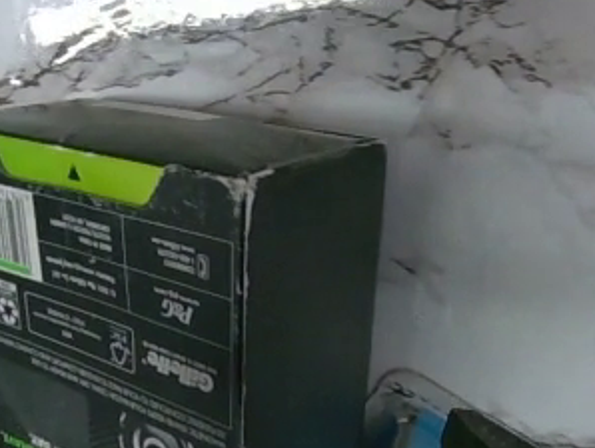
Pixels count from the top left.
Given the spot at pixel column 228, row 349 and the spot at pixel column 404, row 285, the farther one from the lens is the spot at pixel column 404, row 285.
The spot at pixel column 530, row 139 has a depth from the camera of 7.8 inches.
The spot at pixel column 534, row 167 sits 7.9 inches from the camera.
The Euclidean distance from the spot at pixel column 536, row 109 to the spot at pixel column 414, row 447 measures 3.7 inches.
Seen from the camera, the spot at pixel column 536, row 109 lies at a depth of 7.8 inches.
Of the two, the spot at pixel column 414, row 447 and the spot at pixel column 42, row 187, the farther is the spot at pixel column 414, row 447.
